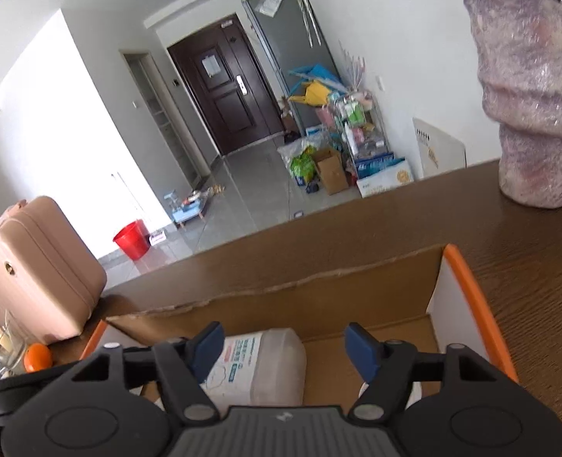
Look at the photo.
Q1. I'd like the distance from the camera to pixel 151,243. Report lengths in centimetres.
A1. about 270.8 cm

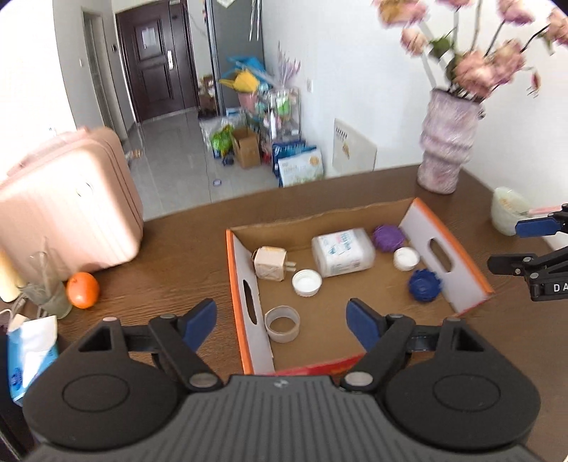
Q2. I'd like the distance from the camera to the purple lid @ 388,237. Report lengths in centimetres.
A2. about 42.2 cm

